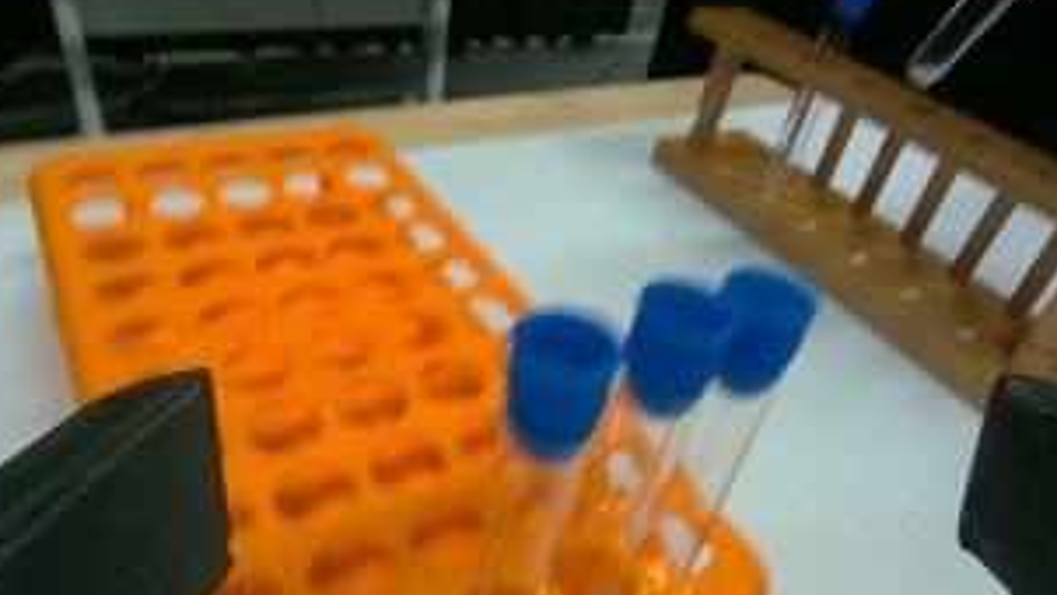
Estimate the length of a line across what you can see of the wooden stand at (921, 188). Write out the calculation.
True span: about 8.9 cm
Opposite edges: (861, 311), (958, 113)
Apparent span = sqrt((958 - 861)^2 + (311 - 113)^2) = 220 px
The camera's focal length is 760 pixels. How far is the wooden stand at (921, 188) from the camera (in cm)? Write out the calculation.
Depth = focal length * true span / apparent span = 760 * 8.9 / 220 = 30.7 cm
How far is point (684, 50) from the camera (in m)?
1.47
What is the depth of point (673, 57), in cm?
150.2
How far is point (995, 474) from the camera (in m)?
0.08
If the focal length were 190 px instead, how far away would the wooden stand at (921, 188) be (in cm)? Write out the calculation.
Depth = focal length * true span / apparent span = 190 * 8.9 / 220 = 7.7 cm
